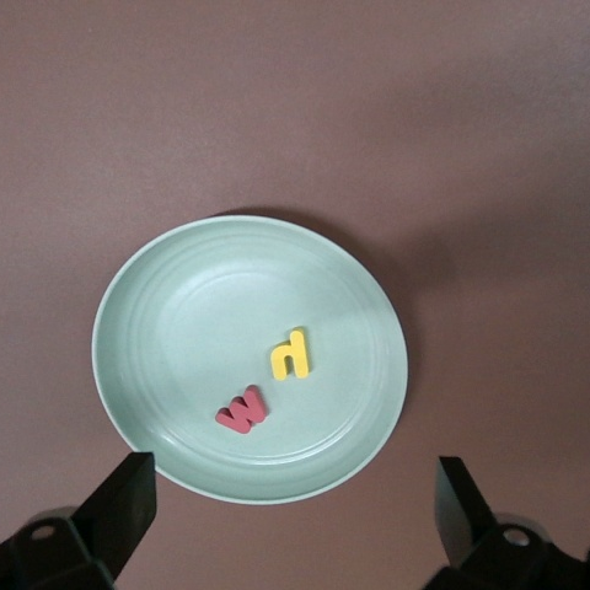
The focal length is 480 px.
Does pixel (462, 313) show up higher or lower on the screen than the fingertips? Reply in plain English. Pixel (462, 313) is higher in the picture.
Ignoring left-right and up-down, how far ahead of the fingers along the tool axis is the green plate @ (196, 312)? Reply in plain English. 0.152m or so.
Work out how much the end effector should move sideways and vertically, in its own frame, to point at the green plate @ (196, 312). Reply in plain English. It's 0.076m left and 0.041m up in the gripper's frame.
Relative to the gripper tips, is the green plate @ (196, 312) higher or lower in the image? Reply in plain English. The green plate @ (196, 312) is higher in the image.
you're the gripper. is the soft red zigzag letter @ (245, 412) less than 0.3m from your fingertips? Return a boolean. True
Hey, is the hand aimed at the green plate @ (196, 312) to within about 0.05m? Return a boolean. False
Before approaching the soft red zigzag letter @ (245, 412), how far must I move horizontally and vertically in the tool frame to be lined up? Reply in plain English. Move the gripper 0.046m left and 0.029m down.
